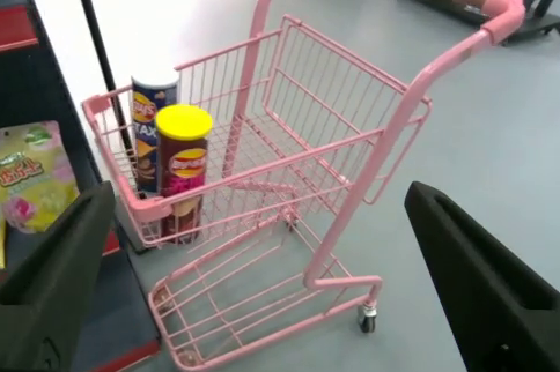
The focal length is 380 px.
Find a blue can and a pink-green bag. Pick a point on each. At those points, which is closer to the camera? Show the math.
Blue can: pixel (149, 104), depth ≈ 55.6 cm
Pink-green bag: pixel (22, 173), depth ≈ 67.7 cm
Comparison: 55.6 < 67.7
Closer to the camera: blue can
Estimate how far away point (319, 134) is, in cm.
177.9
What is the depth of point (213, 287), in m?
1.211
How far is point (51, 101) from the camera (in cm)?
82.7
